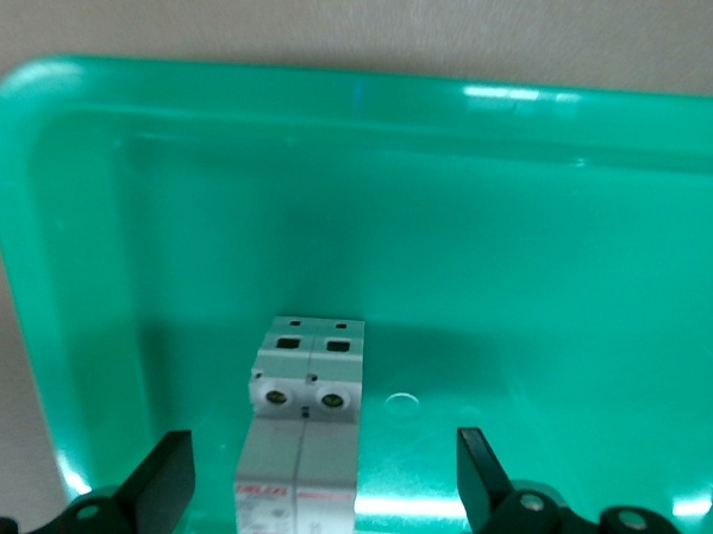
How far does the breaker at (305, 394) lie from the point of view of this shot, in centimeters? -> ~14.5 centimeters
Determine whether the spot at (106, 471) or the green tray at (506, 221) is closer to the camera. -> the green tray at (506, 221)
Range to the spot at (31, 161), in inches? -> ~5.3 inches
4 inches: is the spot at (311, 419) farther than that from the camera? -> yes
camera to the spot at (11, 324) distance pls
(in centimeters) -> ~18.8 centimeters
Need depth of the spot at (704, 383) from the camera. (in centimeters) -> ~18.5 centimeters
